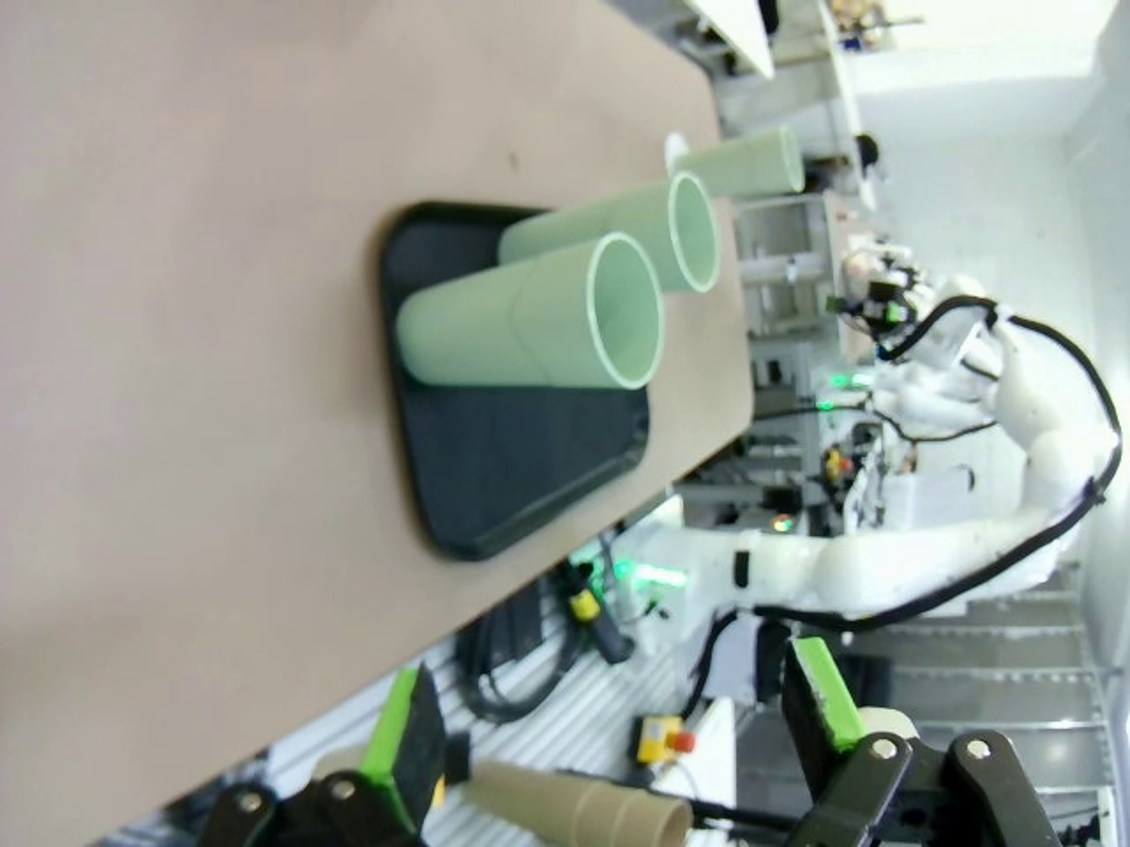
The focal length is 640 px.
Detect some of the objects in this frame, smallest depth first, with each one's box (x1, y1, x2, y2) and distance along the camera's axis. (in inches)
light green cup: [396, 233, 664, 390], 12.6 in
light green cup: [498, 173, 720, 293], 18.4 in
black tray: [378, 203, 650, 561], 19.3 in
tan cup: [466, 761, 692, 847], 22.6 in
light green cup: [676, 127, 805, 198], 27.6 in

